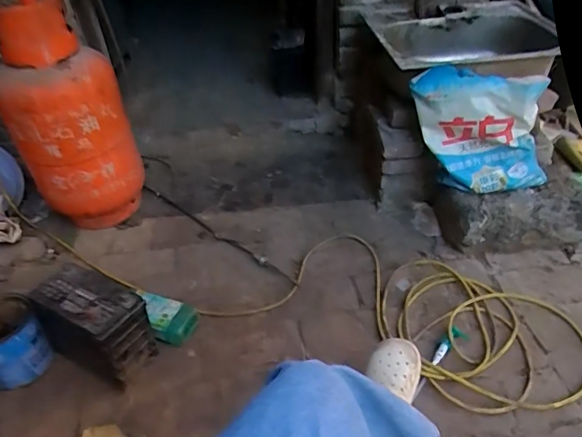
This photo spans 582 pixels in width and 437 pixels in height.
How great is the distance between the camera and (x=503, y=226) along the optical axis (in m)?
1.196

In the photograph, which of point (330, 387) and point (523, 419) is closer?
point (330, 387)

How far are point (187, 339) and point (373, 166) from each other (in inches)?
30.82

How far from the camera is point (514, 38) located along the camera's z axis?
144.1 centimetres

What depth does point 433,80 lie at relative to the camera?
3.758 feet

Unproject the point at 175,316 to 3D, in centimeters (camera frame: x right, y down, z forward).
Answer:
(-28.0, 23.8, 110.7)

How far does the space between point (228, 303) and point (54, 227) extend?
0.744 m

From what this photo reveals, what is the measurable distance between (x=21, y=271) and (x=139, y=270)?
13.58 inches

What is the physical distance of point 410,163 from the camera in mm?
1338

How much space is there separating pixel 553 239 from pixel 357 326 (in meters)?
0.598

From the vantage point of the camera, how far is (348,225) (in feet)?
4.680

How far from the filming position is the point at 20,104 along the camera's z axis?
47.46 inches

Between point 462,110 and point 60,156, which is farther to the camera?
point 60,156

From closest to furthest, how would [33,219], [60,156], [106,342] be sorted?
[106,342] < [60,156] < [33,219]

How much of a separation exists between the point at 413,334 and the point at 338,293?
221mm

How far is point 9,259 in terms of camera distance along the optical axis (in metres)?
1.364

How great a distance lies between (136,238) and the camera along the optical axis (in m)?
1.429

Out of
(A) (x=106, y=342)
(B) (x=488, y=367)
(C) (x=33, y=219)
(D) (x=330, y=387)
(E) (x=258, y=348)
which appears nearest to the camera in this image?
(D) (x=330, y=387)

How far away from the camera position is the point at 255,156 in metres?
1.814

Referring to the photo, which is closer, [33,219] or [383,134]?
[383,134]

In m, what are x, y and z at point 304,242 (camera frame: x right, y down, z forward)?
(0.040, 0.075, 1.418)

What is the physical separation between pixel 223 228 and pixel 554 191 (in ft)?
3.090

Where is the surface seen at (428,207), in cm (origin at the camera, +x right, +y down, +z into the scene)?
(43.0, -3.5, 143.7)
